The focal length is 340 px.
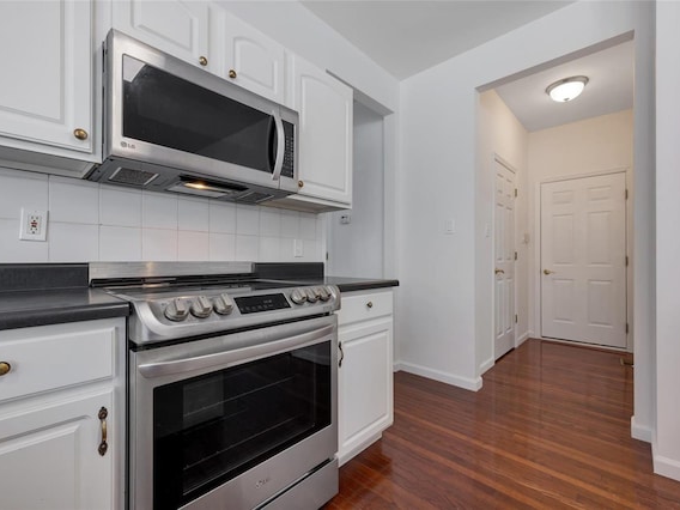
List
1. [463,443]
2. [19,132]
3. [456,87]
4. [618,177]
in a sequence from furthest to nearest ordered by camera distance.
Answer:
1. [618,177]
2. [456,87]
3. [463,443]
4. [19,132]

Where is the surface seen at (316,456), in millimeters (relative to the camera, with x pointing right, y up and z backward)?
(-94, -806, -1347)

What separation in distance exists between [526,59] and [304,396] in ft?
8.75

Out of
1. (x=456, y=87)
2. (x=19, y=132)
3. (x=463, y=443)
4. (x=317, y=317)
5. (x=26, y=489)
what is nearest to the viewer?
(x=26, y=489)

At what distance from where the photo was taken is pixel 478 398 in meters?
2.49

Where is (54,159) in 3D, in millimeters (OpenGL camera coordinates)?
(-955, 318, -1108)

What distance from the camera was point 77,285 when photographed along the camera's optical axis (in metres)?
1.27

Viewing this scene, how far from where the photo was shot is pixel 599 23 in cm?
212

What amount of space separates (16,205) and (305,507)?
5.06ft

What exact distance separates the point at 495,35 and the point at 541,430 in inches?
106

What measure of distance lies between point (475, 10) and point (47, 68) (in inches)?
95.2

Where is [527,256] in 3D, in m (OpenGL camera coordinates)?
(2.38, -0.02, -4.35)

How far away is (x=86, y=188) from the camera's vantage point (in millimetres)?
1330

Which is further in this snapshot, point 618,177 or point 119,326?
point 618,177

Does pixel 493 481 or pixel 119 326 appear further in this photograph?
pixel 493 481

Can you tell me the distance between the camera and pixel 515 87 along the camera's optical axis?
3.23 metres

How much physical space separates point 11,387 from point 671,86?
2670 mm

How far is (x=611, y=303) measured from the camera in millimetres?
3850

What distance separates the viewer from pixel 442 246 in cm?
285

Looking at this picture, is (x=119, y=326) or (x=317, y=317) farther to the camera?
(x=317, y=317)

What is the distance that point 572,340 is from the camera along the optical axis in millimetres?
4081

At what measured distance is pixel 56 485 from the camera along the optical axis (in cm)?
80

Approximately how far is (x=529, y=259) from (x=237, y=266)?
3946 mm
